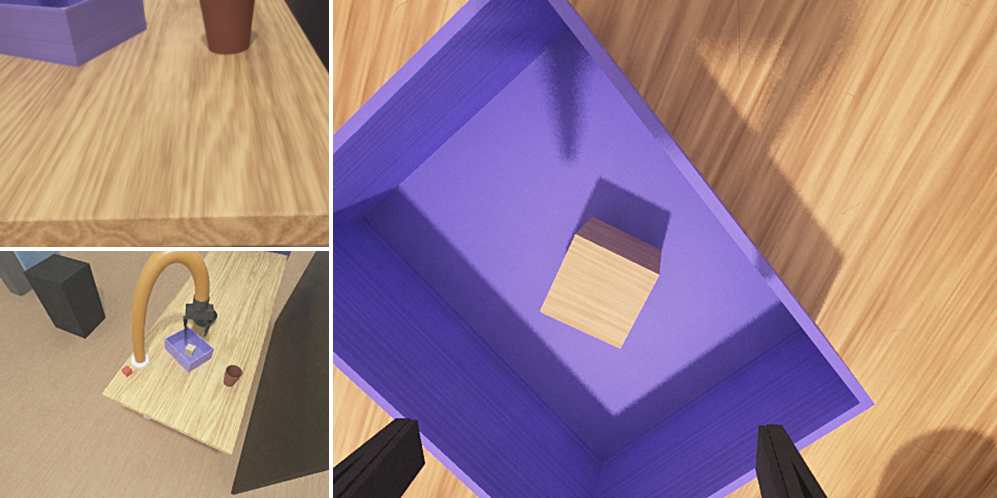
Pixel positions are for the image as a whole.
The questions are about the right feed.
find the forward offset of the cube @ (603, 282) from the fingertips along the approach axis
about 3.4 inches
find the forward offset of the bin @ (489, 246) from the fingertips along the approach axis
about 5.0 inches
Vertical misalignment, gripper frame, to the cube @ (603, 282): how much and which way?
0.3 inches up
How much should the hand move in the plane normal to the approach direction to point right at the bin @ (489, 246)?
2.9 inches left, 0.5 inches up
